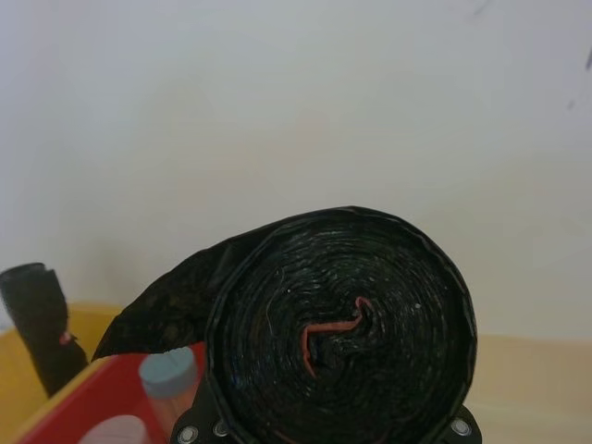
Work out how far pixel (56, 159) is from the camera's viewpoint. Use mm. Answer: About 452 mm from the camera.
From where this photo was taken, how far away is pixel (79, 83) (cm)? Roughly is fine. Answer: I'd say 39 cm.
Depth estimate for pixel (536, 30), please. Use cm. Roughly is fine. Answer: 25 cm or so.
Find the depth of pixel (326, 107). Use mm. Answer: It's about 315 mm away.
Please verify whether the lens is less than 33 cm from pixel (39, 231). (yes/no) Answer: No.
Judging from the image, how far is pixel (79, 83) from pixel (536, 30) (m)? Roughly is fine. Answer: Estimated: 0.43 m.
